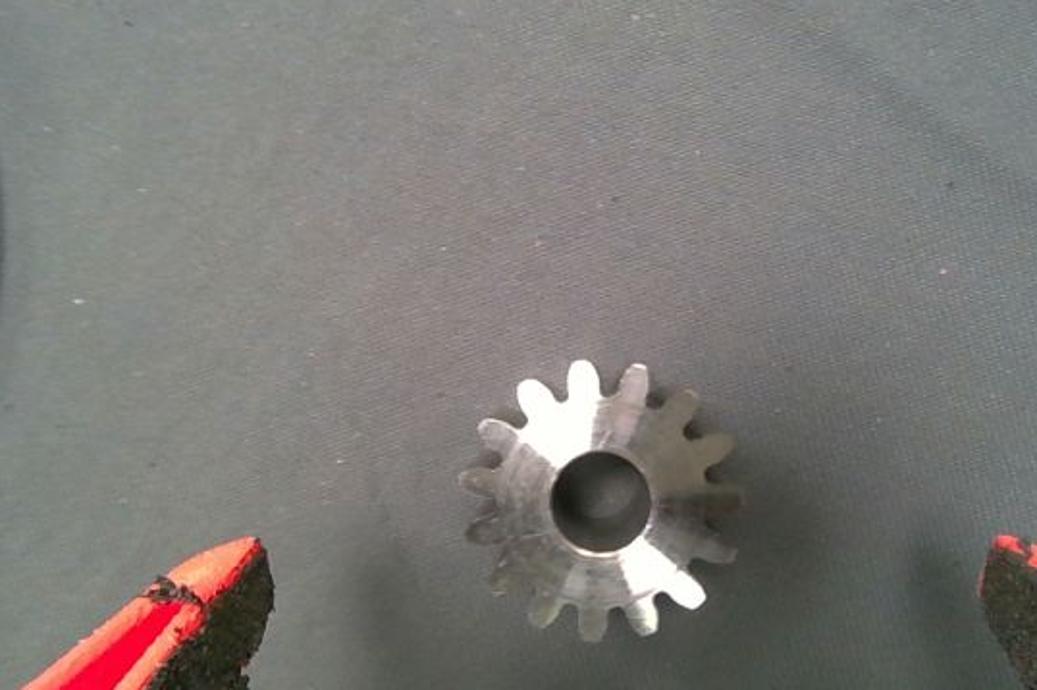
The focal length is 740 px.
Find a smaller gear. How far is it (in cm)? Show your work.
Pixel: (600, 500)
Edge pixels: (587, 364), (613, 607)
Size in pixels = sqrt((613 - 587)^2 + (607 - 364)^2) = 244 px
Real size: about 3.7 cm
Depth = focal length * real size / size in pixels = 740 * 3.7 / 244 = 11.2 cm
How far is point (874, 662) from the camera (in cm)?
13.4
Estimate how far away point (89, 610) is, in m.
0.136
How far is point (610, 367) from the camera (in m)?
0.133
